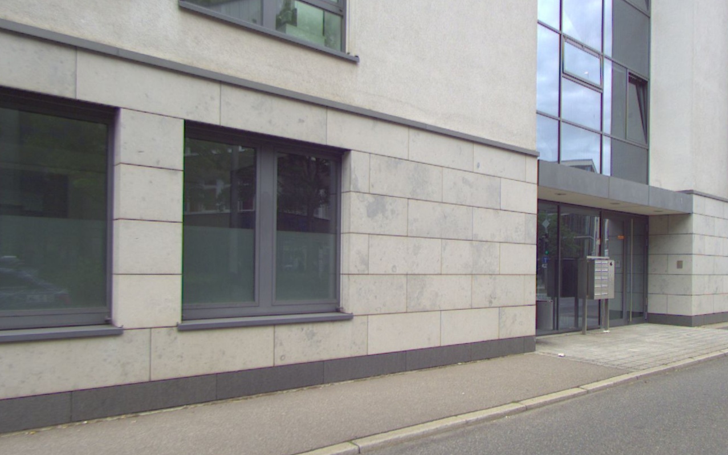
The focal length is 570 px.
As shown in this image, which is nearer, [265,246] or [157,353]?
[157,353]

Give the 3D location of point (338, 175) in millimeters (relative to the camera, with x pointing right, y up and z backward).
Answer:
(-311, 633, -7243)

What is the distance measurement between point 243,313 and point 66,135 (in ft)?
11.7

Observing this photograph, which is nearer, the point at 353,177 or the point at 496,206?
the point at 353,177

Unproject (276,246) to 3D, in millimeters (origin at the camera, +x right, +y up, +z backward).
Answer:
(-1012, -213, -6601)

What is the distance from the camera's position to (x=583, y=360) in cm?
847

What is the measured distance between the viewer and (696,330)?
12.3 m

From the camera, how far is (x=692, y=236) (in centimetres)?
1384

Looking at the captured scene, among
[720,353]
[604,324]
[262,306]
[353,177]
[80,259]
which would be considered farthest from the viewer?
[604,324]

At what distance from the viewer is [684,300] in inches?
546

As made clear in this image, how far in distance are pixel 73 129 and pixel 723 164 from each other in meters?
15.5

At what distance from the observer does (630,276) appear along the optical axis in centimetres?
1390

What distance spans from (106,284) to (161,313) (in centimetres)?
56

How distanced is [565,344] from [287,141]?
6359 mm

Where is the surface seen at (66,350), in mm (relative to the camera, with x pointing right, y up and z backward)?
(-2609, -1044, -5044)

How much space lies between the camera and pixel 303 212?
695 centimetres

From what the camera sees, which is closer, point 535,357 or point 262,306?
point 262,306

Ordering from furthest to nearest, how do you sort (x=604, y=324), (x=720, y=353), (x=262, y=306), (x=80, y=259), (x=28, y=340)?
(x=604, y=324) → (x=720, y=353) → (x=262, y=306) → (x=80, y=259) → (x=28, y=340)

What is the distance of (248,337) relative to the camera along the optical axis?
6.14 meters

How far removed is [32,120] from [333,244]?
3.80 metres

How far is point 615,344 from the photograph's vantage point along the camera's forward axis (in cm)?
1009

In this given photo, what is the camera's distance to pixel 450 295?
813 cm

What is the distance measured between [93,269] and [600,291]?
32.6 feet
